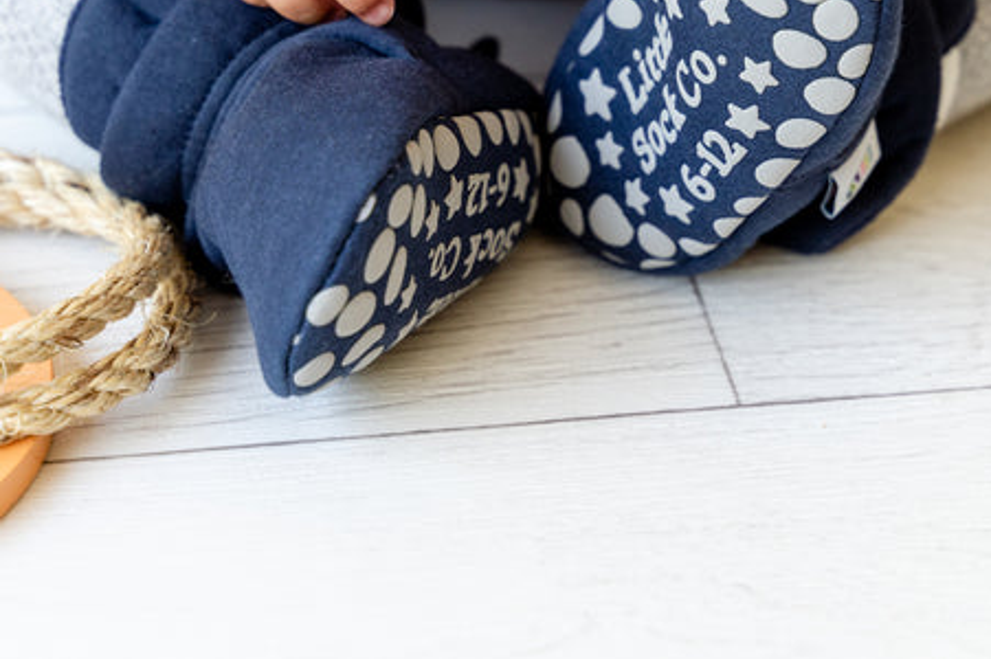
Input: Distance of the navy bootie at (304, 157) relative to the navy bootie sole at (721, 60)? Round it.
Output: 11 centimetres
